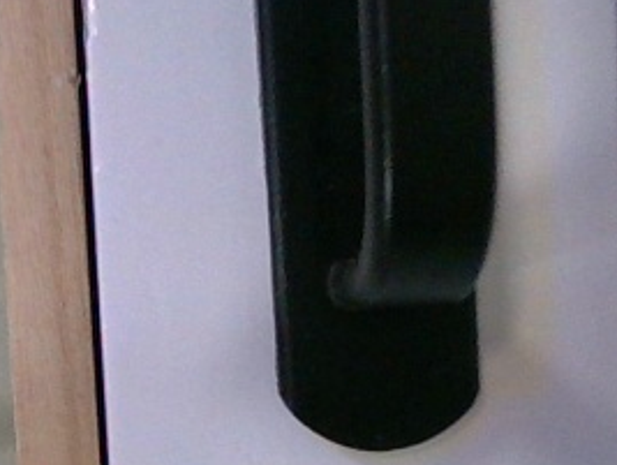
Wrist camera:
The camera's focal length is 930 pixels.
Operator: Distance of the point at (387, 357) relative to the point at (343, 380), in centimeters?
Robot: Around 0.7 cm
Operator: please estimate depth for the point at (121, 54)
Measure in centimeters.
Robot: Around 12.8 cm
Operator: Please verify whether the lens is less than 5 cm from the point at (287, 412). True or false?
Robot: False
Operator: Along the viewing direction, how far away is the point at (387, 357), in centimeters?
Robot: Around 12.9 cm
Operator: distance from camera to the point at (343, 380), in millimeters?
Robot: Around 128 mm
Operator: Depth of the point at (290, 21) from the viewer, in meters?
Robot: Around 0.123 m
